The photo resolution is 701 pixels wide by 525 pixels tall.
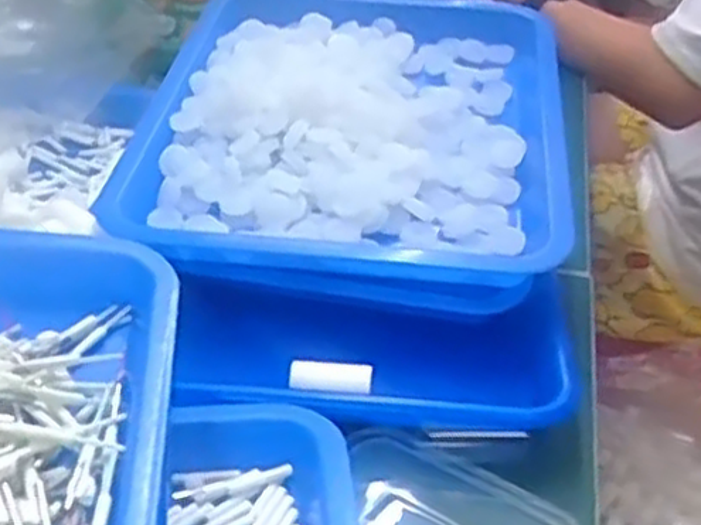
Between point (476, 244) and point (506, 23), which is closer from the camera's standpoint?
point (476, 244)

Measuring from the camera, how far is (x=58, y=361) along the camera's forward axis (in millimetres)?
383

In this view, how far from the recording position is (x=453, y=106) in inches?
24.68

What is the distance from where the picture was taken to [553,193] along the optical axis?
0.525 metres

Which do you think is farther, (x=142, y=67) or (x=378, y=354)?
(x=142, y=67)

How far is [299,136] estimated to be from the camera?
1.878ft

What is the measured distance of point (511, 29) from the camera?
2.343 ft

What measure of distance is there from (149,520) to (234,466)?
0.092 metres

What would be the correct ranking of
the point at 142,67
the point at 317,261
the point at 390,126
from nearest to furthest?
1. the point at 317,261
2. the point at 390,126
3. the point at 142,67

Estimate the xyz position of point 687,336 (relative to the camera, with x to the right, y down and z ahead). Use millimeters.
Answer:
(390, 85, 1090)

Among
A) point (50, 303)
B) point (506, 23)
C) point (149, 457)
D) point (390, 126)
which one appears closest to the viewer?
point (149, 457)

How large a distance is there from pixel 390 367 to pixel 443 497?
0.391 ft

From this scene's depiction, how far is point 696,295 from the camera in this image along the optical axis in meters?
1.067

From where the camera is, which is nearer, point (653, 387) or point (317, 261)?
point (317, 261)

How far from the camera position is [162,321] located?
41.1 centimetres

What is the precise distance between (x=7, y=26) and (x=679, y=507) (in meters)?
0.821

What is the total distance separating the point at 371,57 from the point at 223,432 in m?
0.334

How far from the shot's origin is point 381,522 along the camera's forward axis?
0.402 m

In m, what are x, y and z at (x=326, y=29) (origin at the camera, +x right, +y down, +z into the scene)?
(-0.018, -0.173, 0.690)

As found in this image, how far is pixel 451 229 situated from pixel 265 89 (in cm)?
16.1

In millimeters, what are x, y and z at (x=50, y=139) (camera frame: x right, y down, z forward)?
(-227, -93, 697)

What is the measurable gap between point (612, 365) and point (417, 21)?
51.2cm

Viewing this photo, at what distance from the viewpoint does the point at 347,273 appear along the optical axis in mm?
504
